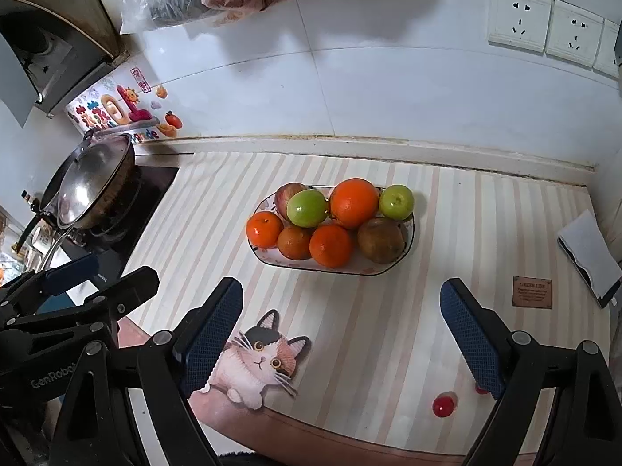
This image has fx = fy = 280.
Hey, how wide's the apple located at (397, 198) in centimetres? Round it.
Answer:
5
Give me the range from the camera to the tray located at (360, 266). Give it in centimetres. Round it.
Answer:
39
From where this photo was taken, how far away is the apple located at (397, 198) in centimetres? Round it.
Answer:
38
